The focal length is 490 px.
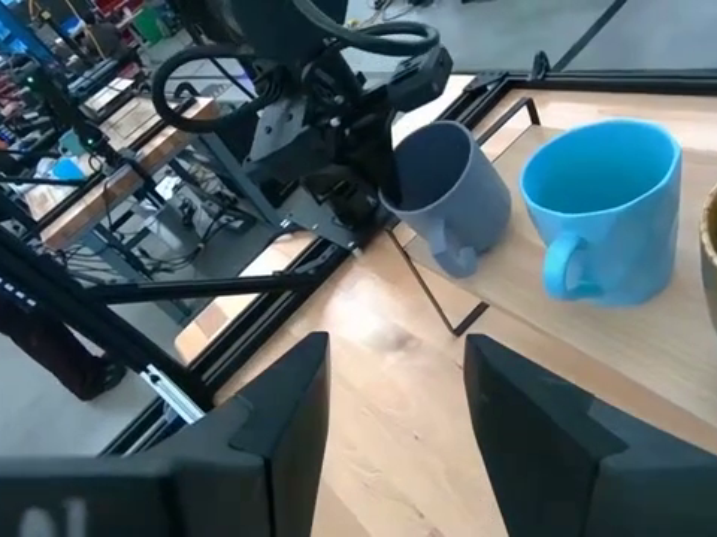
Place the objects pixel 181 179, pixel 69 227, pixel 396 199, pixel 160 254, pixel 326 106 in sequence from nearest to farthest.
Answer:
pixel 326 106 < pixel 396 199 < pixel 69 227 < pixel 160 254 < pixel 181 179

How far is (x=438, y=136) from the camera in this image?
1.345ft

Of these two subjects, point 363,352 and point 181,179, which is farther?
point 181,179

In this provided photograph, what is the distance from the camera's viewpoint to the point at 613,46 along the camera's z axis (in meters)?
2.273

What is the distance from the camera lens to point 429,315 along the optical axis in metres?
0.603

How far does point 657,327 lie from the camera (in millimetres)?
307

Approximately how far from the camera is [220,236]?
2454 millimetres

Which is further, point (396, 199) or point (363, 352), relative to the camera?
point (363, 352)

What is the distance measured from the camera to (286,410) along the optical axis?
6.9 cm

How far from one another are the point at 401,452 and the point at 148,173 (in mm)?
1587

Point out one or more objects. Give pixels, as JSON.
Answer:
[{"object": "grey-blue mug", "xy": [457, 179]}]

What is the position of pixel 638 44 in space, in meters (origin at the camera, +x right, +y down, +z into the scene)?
(1.270, -1.019, 2.194)

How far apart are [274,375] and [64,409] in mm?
2762

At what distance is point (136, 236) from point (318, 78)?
300.8 cm

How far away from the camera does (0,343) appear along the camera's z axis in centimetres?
330.1

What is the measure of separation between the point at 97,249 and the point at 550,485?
1.961 metres

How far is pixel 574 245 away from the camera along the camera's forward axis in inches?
11.03

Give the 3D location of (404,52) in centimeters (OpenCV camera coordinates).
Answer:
(3.0, -14.3, 32.3)
